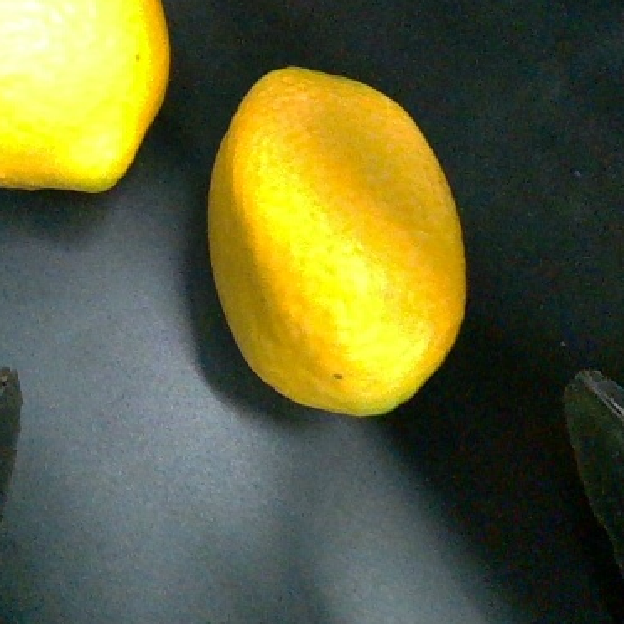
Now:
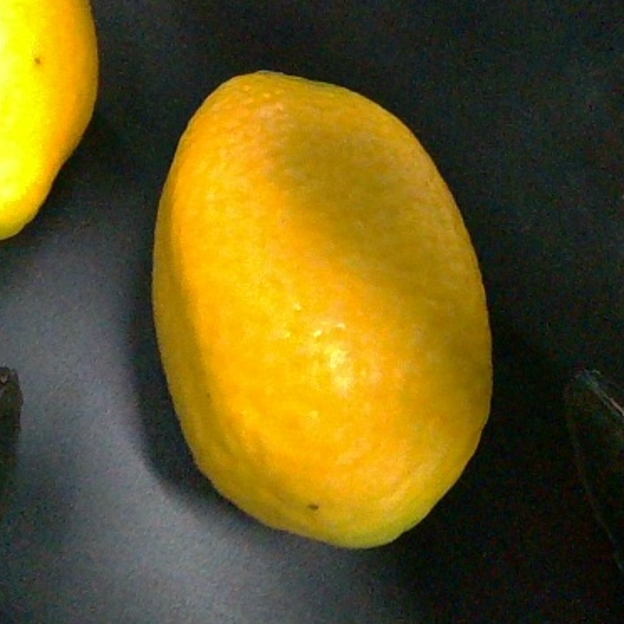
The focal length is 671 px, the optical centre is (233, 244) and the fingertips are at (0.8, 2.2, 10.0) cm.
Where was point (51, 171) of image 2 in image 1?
[139, 139]
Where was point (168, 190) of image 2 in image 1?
[225, 155]
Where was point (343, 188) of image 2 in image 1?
[360, 153]
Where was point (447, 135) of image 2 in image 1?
[436, 117]
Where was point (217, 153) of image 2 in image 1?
[267, 127]
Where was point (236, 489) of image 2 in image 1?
[280, 370]
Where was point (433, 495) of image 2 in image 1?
[423, 372]
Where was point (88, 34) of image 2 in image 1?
[166, 37]
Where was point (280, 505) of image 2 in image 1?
[313, 378]
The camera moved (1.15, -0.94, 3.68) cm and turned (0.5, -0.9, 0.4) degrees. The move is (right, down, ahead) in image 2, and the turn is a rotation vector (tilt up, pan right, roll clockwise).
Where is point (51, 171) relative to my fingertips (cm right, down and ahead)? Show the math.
In image 1: (139, 139)
Lens distortion: small
Corrected for the turn = (139, 139) rotated by (-0.5, 0.9, -0.4) degrees = (149, 146)
Disparity in x = 149 - 51 = 98 px
Pixels from centre = 149 - 233 = -84 px
Depth = (focal length * move right - pixels from centre * move ahead) / disparity = (671 * 1.15 - (-84) * 3.68) / 98 = (771.65 - (-309.12)) / 98 = 1080.77 / 98 = 11.0 cm
Right of the camera = (x - centre x) * depth / focal length = (51 - 233) * 11.0 / 671 = -3.0 cm
Down from the camera = (y - centre y) * depth / focal length = (171 - 244) * 11.0 / 671 = -1.2 cm
From the fingertips = (right, down, depth) - fingertips = (-3.0, -1.2, 11.0) - (0.8, 2.2, 10.0) = (-3.8, -3.4, 1.0) cm
Between the fingers? no
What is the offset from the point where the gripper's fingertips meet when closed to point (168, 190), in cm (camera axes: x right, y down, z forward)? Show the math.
In image 1: (225, 155)
Lens distortion: small
Corrected for the turn = (225, 155) rotated by (-0.5, 0.9, -0.4) degrees = (235, 161)
Disparity in x = 235 - 168 = 67 px
Pixels from centre = 235 - 233 = 2 px
Depth = (focal length * move right - pixels from centre * move ahead) / disparity = (671 * 1.15 - 2 * 3.68) / 67 = (771.65 - 7.36) / 67 = 764.29 / 67 = 11.4 cm
Right of the camera = (x - centre x) * depth / focal length = (168 - 233) * 11.4 / 671 = -1.1 cm
Down from the camera = (y - centre y) * depth / focal length = (190 - 244) * 11.4 / 671 = -0.9 cm
From the fingertips = (right, down, depth) - fingertips = (-1.1, -0.9, 11.4) - (0.8, 2.2, 10.0) = (-1.9, -3.1, 1.4) cm
Between the fingers? no
